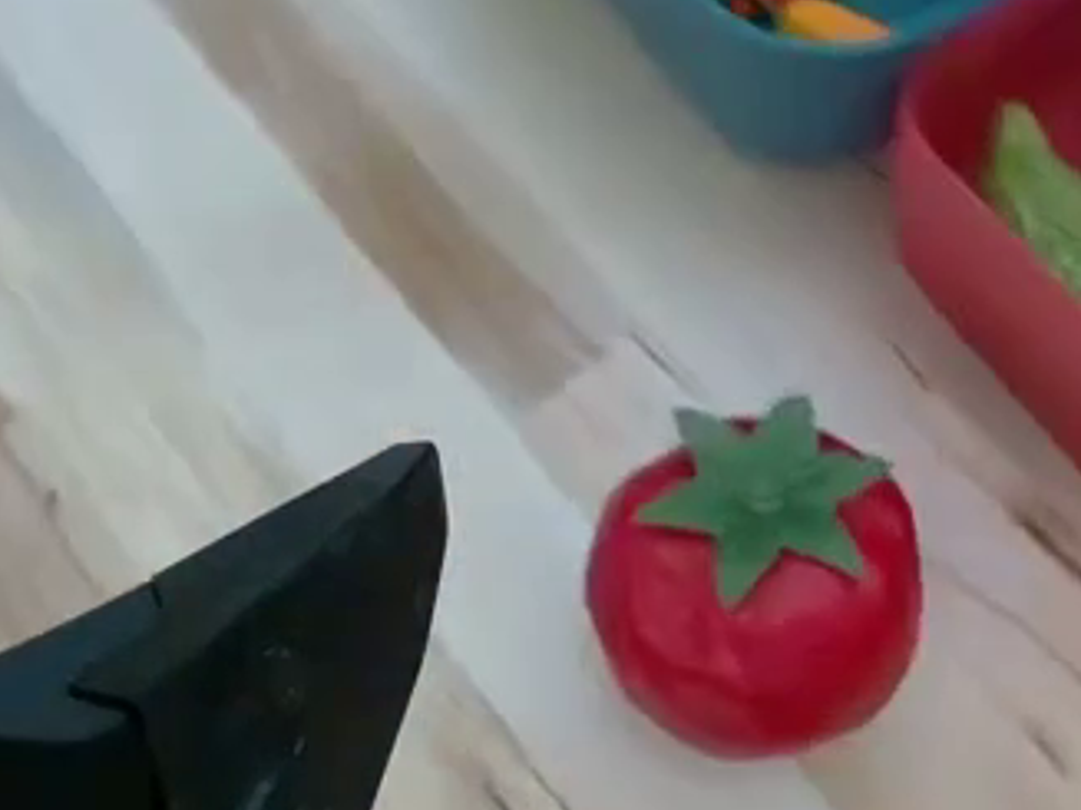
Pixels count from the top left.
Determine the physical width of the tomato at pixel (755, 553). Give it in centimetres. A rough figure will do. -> 6 cm.
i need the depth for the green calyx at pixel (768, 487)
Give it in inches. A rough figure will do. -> 8 in.
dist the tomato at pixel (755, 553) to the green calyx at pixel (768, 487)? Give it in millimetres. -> 14 mm.
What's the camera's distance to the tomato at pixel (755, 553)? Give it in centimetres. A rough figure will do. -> 19 cm.
